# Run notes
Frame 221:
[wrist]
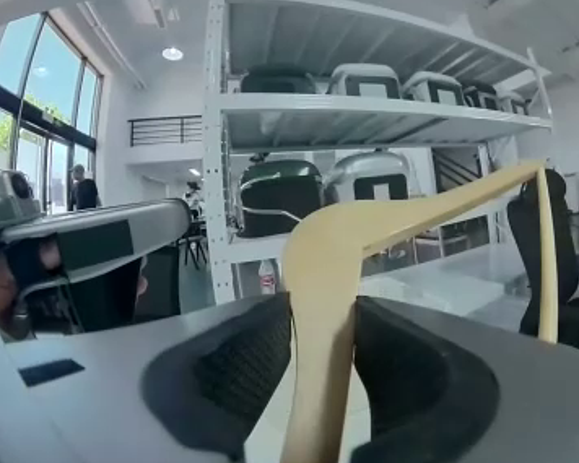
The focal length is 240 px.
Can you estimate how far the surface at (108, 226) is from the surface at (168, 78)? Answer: 7.55 metres
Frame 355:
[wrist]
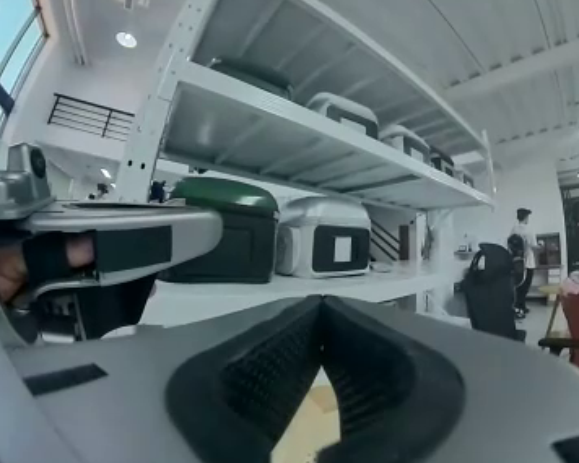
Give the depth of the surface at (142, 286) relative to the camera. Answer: 0.16 metres
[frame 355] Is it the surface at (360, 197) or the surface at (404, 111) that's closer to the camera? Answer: the surface at (404, 111)
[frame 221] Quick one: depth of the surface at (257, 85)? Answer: 0.78 metres
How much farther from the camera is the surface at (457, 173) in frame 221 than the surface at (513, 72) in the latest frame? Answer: 2.48 metres
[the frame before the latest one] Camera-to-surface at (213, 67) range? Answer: 0.59 metres
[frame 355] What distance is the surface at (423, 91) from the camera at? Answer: 0.87 metres
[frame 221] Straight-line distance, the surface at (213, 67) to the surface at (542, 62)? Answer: 4.40 metres
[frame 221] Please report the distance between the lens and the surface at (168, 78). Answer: 5.62 metres
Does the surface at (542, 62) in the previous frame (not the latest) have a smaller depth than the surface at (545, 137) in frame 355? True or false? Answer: true
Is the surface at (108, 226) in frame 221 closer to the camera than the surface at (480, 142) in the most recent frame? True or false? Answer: true
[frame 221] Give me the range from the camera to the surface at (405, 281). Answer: 1.29 metres
